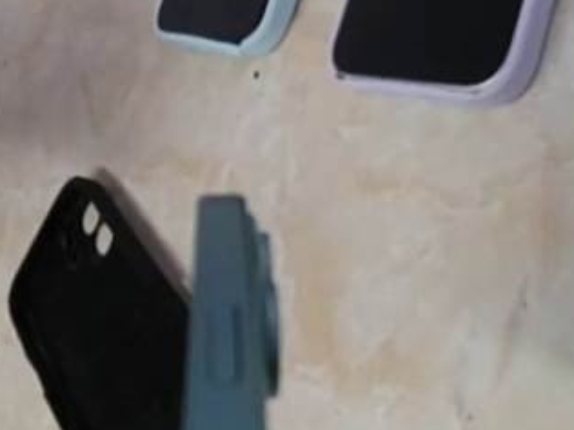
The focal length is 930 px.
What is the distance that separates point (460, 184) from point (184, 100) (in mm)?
145

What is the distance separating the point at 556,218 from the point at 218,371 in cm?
16.9

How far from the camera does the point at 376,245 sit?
0.926 feet

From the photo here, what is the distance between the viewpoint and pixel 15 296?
1.349 feet

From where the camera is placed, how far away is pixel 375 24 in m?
0.290

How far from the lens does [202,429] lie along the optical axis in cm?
8.2

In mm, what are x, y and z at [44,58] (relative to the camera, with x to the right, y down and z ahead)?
(-127, -83, 473)

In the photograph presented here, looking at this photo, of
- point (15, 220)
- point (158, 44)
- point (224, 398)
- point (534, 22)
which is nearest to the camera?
point (224, 398)

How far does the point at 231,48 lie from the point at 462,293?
0.137m

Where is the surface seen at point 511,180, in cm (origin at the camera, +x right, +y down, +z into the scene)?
(6.2, -1.0, 25.5)

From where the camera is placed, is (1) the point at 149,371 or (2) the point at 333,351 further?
(1) the point at 149,371

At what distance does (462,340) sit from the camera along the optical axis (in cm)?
25.2

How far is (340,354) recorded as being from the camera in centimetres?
28.1

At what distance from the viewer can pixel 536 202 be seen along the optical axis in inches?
9.73

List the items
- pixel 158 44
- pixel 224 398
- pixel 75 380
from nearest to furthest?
1. pixel 224 398
2. pixel 75 380
3. pixel 158 44

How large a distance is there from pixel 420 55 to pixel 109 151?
0.176m

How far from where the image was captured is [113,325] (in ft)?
1.181

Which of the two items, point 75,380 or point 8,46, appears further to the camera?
point 8,46

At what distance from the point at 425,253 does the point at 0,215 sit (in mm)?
269

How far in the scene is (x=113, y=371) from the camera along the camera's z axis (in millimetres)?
353

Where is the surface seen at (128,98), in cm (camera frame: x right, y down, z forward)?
(-7.0, -5.2, 40.4)

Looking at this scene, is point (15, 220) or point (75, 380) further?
point (15, 220)

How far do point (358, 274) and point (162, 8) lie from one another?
0.159 m
